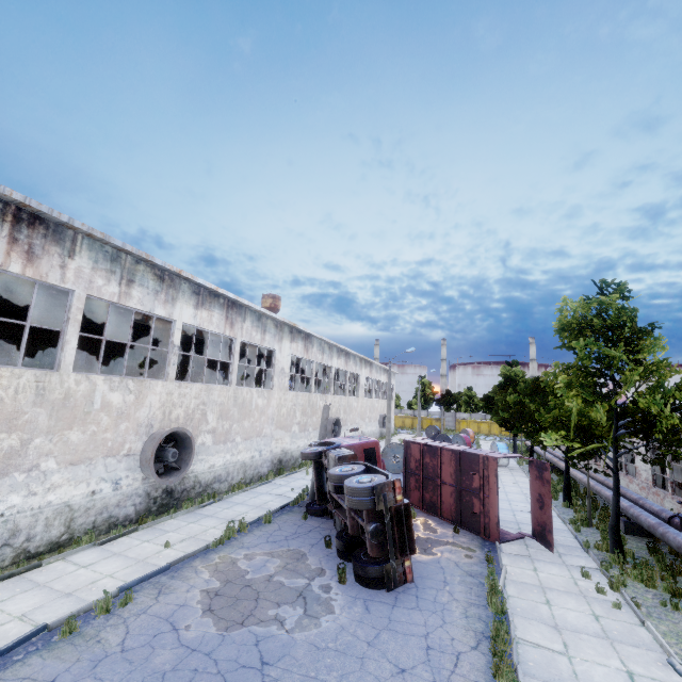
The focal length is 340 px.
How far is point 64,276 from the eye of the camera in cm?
1072

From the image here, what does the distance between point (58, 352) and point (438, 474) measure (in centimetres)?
1520

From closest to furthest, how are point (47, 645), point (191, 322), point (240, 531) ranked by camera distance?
point (47, 645) < point (240, 531) < point (191, 322)

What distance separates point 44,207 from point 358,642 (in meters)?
13.8

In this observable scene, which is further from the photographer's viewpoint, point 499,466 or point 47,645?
point 499,466

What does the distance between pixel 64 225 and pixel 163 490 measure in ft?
34.2

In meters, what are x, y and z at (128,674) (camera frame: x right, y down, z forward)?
(-3.77, 5.91, 6.05)

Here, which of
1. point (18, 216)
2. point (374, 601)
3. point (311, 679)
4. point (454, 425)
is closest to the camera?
point (311, 679)

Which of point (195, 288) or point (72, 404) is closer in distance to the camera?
point (72, 404)

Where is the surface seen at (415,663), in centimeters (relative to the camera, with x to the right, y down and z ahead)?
(145, 629, 666)

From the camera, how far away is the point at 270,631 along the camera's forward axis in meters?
7.35

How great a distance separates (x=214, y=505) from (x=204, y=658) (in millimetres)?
9535

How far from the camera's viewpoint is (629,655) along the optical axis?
23.5 ft

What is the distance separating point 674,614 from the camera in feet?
28.8

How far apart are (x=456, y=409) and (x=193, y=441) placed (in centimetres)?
6944

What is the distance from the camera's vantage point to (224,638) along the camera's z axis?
7051 millimetres

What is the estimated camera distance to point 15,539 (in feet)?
31.1

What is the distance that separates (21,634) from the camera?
271 inches

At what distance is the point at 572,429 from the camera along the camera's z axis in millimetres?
12766

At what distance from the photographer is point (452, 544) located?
12523 millimetres

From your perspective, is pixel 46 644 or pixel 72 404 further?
pixel 72 404

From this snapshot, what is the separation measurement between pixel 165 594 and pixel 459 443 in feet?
108

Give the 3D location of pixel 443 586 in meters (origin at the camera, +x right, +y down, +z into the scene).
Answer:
(2.88, 6.87, 9.54)
